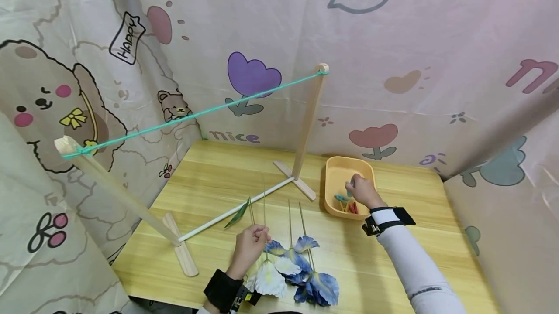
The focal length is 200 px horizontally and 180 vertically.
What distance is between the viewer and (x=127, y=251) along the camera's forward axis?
0.55 m

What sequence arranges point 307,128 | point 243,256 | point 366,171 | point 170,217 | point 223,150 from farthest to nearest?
point 223,150
point 366,171
point 170,217
point 307,128
point 243,256

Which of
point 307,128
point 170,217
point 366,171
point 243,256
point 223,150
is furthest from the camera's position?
point 223,150

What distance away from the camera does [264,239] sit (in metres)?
0.46

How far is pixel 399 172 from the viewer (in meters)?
0.75

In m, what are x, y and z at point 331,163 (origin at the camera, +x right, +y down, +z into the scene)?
(0.198, 0.026, 0.721)

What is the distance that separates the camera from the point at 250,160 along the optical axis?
2.623ft

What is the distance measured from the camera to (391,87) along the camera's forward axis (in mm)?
501

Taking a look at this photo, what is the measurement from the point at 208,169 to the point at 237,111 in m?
0.28

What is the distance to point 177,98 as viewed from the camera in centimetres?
63.5

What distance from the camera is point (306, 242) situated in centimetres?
52.1

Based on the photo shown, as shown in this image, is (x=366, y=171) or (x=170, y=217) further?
(x=366, y=171)

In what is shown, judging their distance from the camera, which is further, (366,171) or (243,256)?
(366,171)

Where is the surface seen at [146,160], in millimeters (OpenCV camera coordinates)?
(-403, 12, 621)

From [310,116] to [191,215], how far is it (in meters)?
0.48

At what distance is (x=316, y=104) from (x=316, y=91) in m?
0.03

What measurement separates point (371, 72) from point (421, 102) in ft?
0.63

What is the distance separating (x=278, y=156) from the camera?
2.688ft

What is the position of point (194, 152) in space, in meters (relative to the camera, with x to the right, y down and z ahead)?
(-0.337, -0.023, 0.822)

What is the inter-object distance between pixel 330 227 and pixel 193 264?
40.9 cm

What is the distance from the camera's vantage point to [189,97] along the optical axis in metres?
0.62

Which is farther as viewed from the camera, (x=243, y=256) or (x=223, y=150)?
(x=223, y=150)

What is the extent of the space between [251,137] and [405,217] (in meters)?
0.56
